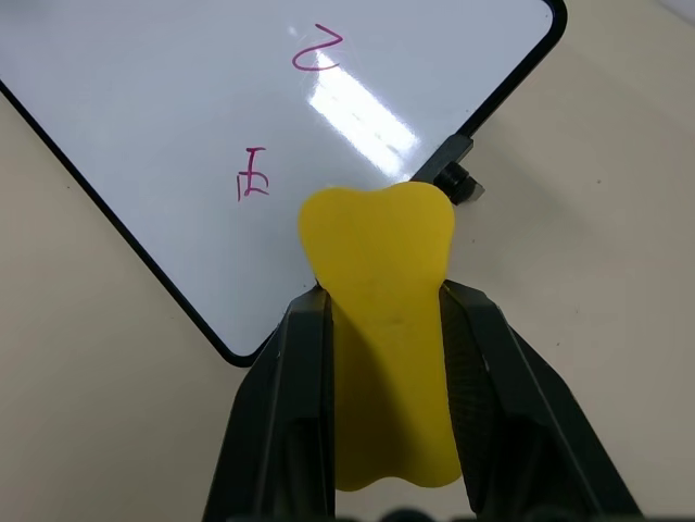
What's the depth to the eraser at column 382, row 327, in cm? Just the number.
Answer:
9.4
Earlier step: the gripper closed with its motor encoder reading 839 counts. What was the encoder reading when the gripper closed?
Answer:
839 counts
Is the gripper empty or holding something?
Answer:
Holding something
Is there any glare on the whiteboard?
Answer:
Yes, a bright streak of light reflects off its surface.
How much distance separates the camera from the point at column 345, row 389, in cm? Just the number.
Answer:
9.2
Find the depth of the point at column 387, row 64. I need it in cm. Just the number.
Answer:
18.6
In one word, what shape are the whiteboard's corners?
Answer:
Rounded
